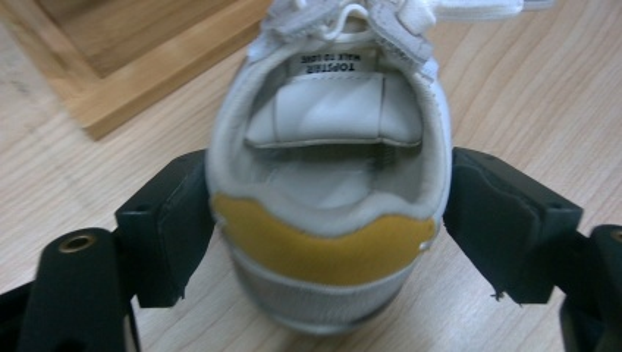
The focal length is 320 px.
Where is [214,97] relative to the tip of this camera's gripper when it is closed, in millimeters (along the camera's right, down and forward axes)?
(-52, -34, 50)

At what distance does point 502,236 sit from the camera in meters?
0.077

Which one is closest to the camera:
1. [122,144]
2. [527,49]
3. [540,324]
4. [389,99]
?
[389,99]

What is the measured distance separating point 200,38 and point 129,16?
0.174ft

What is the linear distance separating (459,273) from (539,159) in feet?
0.225

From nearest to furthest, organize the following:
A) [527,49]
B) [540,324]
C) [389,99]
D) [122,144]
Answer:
[389,99] → [540,324] → [122,144] → [527,49]

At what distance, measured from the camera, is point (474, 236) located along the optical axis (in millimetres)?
87

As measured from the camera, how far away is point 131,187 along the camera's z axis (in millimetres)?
138

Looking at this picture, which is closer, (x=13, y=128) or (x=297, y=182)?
(x=297, y=182)

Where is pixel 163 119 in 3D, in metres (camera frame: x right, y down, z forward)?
(-0.071, -0.027, 0.152)

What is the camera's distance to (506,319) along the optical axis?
0.119m

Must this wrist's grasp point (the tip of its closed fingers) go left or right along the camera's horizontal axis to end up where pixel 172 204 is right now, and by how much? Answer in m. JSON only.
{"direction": "left", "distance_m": 0.036}

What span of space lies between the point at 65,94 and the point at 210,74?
6.7 centimetres

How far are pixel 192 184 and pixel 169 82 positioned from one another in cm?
9.6

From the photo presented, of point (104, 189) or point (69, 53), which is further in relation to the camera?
point (69, 53)

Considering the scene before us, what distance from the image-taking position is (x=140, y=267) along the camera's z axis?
0.069m

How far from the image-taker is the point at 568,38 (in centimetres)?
17.7

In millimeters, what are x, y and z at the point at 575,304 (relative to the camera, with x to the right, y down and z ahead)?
(55, 27, 66)

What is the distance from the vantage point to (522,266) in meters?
0.071

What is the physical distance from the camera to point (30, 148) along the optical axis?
14.5cm

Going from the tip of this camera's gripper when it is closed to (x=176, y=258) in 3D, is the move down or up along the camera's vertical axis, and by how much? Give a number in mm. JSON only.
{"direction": "down", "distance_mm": 24}

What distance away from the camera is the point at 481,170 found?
0.273 ft

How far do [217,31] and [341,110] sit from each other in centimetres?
11.5

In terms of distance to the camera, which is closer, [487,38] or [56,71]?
[56,71]

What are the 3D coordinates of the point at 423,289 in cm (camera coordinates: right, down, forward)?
(4.3, 4.4, 12.3)

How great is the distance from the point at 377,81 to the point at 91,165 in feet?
0.430

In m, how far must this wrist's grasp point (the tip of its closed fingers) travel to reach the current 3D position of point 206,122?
0.074
